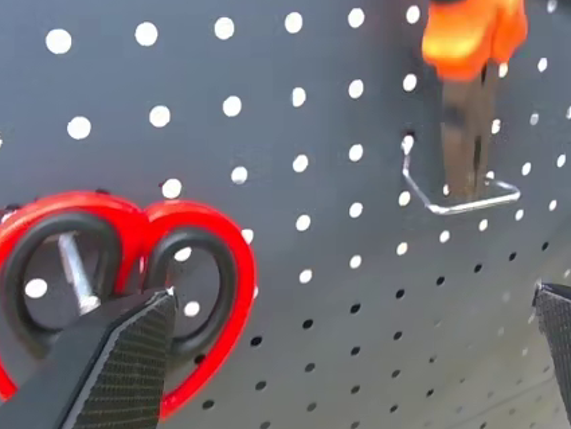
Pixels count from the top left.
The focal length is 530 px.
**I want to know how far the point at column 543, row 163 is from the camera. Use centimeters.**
24

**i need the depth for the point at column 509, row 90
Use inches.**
8

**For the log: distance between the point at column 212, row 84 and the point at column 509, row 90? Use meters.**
0.12

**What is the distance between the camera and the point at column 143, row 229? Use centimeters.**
15

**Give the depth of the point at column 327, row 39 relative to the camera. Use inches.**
7

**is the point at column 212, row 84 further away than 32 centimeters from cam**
No.

